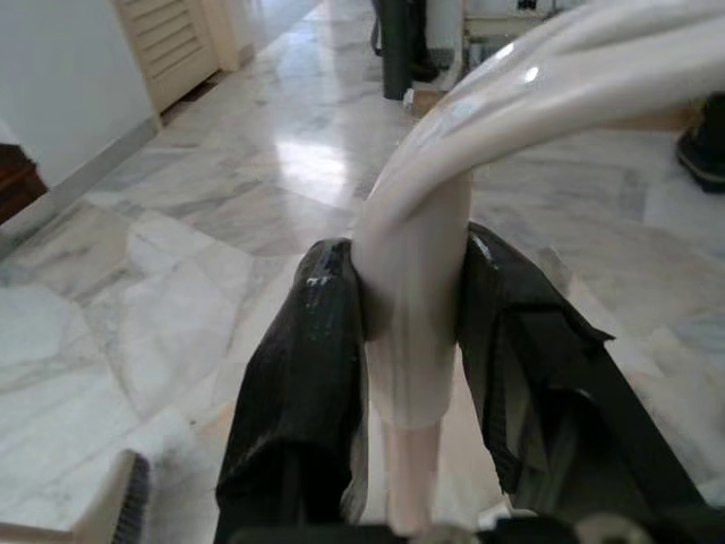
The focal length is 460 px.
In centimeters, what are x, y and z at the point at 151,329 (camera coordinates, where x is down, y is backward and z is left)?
(14.9, -111.7, 51.7)

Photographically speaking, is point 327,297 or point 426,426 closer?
point 327,297

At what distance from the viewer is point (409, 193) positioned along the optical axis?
0.067m

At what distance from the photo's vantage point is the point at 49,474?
875 mm

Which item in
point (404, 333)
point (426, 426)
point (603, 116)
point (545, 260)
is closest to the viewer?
point (603, 116)

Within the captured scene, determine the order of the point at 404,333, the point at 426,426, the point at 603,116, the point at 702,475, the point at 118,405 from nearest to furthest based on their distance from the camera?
the point at 603,116, the point at 404,333, the point at 426,426, the point at 702,475, the point at 118,405

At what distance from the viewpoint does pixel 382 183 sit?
0.073m

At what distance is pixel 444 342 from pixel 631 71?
2.20 inches

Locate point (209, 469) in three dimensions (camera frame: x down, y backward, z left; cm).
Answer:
(37.7, -85.6, 28.8)

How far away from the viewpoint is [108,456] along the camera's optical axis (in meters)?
0.890

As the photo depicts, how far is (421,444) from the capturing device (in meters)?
0.118

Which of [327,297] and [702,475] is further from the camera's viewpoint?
[702,475]

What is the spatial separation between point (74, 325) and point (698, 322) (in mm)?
1459

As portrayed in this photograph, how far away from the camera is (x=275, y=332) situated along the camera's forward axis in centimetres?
6.6

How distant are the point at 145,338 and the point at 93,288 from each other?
0.288m

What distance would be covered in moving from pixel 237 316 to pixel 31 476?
1.627 ft

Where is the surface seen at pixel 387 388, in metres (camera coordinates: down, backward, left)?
(0.027, -0.102, -0.006)

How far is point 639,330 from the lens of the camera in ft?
3.200

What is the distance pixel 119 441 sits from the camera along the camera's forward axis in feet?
2.982

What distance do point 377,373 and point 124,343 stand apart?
1159mm

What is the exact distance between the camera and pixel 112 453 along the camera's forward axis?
2.930ft

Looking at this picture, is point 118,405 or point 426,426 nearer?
point 426,426

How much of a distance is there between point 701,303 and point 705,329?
7.8cm
